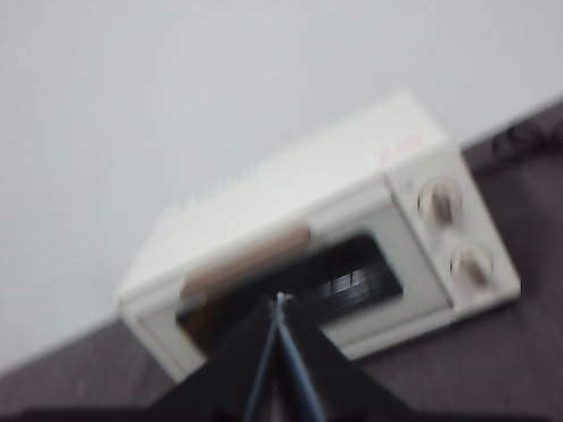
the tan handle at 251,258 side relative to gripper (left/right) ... left
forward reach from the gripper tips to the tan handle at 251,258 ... 30.1 centimetres
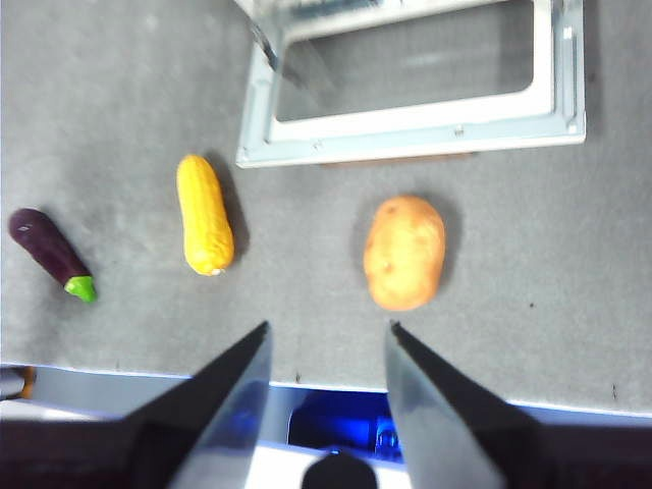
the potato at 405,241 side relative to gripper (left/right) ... right
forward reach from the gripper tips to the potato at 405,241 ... 20.3 centimetres
